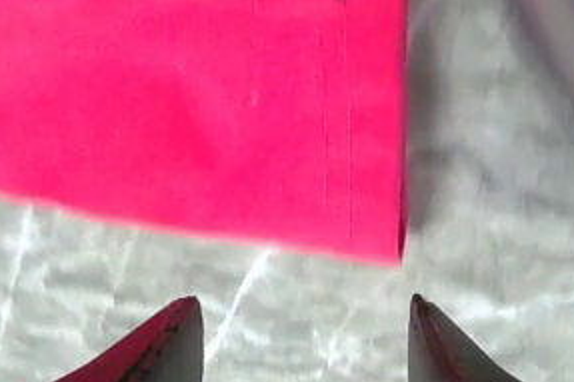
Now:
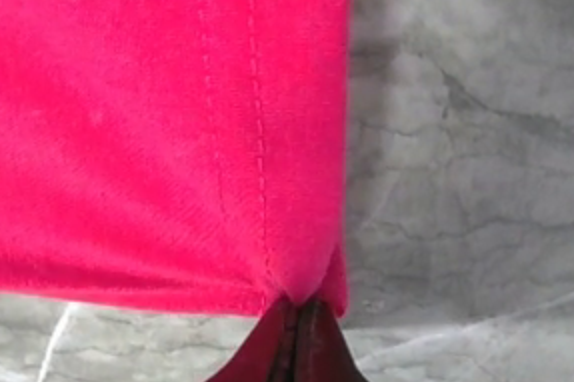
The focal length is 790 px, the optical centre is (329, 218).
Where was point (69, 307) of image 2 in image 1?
[253, 271]
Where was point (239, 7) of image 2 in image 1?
[358, 128]
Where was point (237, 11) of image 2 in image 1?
[357, 129]
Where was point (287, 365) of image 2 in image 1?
on the gripper
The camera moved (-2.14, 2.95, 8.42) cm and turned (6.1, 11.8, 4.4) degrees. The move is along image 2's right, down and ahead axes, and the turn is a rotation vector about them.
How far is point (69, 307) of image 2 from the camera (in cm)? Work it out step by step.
Same point in image 1: (253, 271)
Lens distortion: small
Without the rotation = (253, 271) rotated by (-6.1, -11.8, -4.4) degrees = (89, 373)
Parallax in y = 373 − 307 = 66 px
Pixels from centre = 373 − 218 = 155 px
Depth = (focal length × move down − pixels from centre × move ahead) ÷ parallax = (790 × 2.95 − 155 × 8.42) ÷ 66 = (2330.5 − 1305.1) ÷ 66 = 1025.4 ÷ 66 = 15.5 cm
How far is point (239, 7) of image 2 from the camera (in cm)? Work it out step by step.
Same point in image 1: (358, 128)
Lens distortion: small
Without the rotation = (358, 128) rotated by (-6.1, -11.8, -4.4) degrees = (190, 216)
Parallax in y = 216 − 7 = 209 px
Pixels from centre = 216 − 218 = -2 px
Depth = (focal length × move down − pixels from centre × move ahead) ÷ parallax = (790 × 2.95 − (-2) × 8.42) ÷ 209 = (2330.5 − (-16.84)) ÷ 209 = 2347.34 ÷ 209 = 11.2 cm
